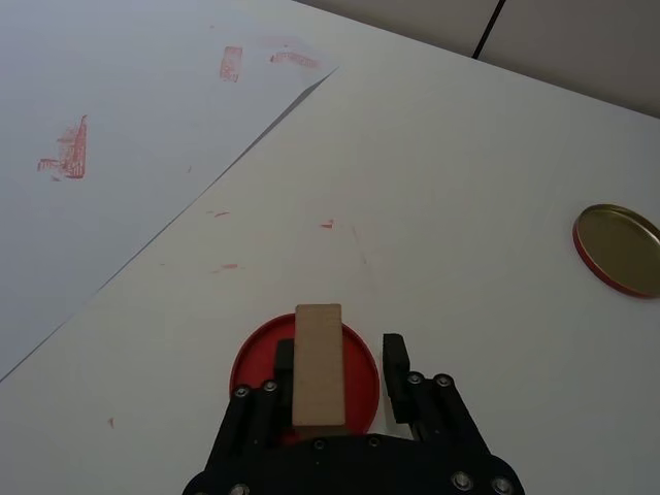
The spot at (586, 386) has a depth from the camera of 21 cm.
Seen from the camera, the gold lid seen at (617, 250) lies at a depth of 26 cm.
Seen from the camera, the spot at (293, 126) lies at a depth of 28 cm.
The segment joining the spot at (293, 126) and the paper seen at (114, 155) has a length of 11 cm.
